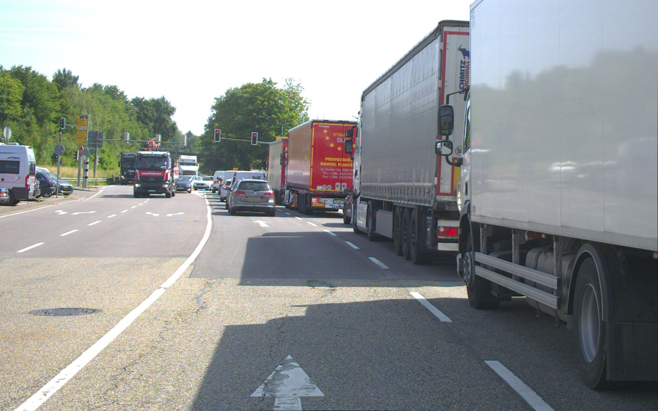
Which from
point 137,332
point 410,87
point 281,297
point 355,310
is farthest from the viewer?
point 410,87

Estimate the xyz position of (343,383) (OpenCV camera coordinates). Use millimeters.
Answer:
(124, 1386, 8974)

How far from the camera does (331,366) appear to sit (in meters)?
9.70

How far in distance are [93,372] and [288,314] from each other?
433 cm

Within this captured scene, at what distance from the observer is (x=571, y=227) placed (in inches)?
366

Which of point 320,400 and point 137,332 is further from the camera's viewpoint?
point 137,332

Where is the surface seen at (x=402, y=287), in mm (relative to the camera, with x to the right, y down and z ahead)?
(1103, 1247, 17050)

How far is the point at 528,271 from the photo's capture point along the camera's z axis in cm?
1103

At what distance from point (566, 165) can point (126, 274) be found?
10.3 m

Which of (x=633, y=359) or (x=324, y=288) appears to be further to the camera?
(x=324, y=288)

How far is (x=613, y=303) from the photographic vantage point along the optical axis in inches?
325

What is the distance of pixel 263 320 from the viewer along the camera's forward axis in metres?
12.9

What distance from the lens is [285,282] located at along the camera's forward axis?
1756 cm

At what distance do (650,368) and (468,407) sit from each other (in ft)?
4.23

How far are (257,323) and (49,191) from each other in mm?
49271

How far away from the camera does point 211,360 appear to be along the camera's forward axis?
9.91m

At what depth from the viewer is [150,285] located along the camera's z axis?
1655 centimetres

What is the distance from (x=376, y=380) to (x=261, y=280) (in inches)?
339

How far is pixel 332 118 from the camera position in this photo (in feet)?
158

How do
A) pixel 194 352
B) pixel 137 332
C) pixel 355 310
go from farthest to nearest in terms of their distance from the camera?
pixel 355 310 → pixel 137 332 → pixel 194 352

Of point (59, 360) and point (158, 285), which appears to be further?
point (158, 285)

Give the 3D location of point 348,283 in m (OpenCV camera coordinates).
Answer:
(0.32, 1.22, 17.65)

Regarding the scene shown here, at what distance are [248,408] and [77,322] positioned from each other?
4960mm
